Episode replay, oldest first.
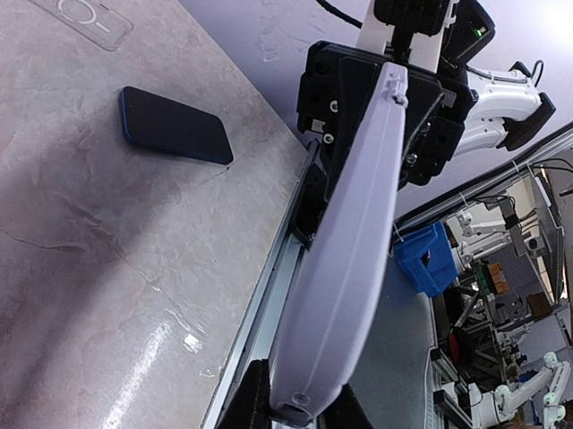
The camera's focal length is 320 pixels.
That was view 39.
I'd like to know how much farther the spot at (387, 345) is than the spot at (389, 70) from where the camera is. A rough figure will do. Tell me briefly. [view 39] 358 mm, approximately.
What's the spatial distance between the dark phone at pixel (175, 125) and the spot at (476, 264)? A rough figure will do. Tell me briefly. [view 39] They're about 4260 mm apart.
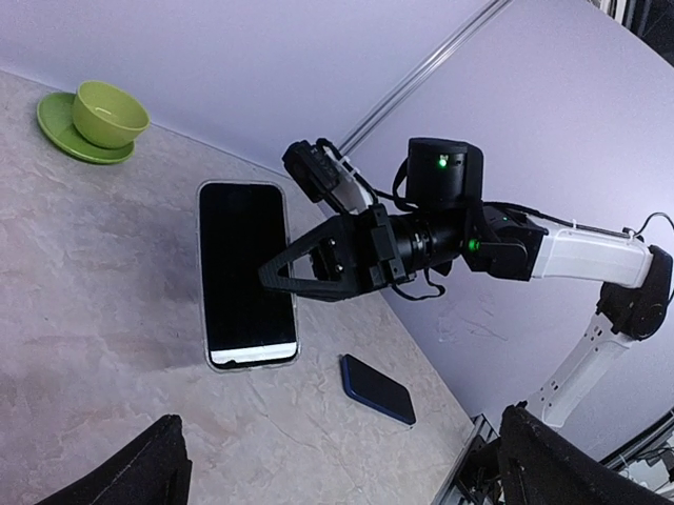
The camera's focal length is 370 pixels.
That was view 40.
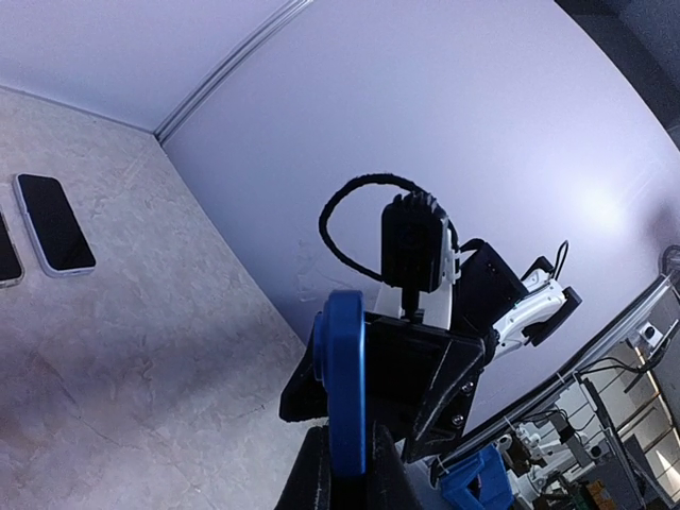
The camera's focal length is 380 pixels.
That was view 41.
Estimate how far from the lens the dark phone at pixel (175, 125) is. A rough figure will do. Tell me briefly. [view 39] Maybe 309 mm.
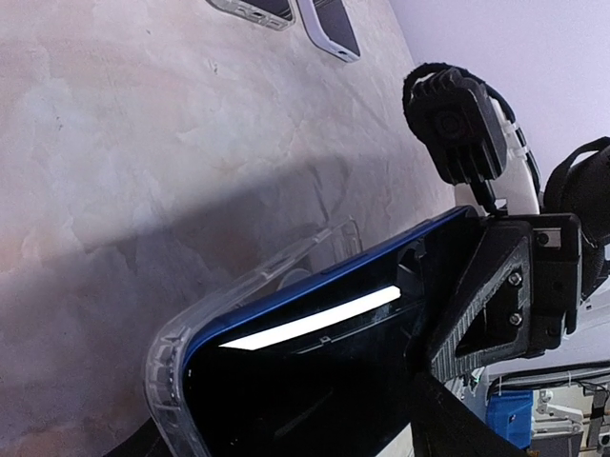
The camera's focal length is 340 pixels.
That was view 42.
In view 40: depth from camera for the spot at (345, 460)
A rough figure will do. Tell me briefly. The camera is 359 mm from the spot at (345, 460).
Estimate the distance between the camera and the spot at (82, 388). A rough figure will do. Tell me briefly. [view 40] Maybe 210 mm.
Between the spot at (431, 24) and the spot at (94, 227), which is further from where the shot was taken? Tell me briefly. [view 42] It would be the spot at (431, 24).
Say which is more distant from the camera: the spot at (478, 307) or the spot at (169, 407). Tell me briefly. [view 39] The spot at (478, 307) is further.
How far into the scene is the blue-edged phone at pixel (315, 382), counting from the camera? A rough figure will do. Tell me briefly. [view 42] It's 80 mm away.
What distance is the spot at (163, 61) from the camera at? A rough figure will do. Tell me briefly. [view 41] 643 mm, roughly.
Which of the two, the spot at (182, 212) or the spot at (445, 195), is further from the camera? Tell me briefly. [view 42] The spot at (445, 195) is further away.
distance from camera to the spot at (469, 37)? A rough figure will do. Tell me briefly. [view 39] Estimated at 184 mm.
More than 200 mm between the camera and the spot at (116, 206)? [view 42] no
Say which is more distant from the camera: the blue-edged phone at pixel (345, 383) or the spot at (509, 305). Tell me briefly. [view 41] The spot at (509, 305) is the farther one.
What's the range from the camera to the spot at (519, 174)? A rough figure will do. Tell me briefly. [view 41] Its depth is about 686 mm.
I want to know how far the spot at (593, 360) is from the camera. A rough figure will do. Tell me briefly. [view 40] Its depth is about 422 mm.
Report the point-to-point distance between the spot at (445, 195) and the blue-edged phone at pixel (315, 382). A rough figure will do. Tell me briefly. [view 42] Looks like 502 mm.
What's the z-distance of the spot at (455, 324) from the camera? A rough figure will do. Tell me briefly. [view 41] 282 mm.
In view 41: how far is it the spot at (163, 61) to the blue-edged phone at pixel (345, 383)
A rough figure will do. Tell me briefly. I'd say 802 mm.
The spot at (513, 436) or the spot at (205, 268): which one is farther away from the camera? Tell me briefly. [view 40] The spot at (205, 268) lies farther out.
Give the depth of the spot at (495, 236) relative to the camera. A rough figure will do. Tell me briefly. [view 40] The camera is 320 mm from the spot at (495, 236).
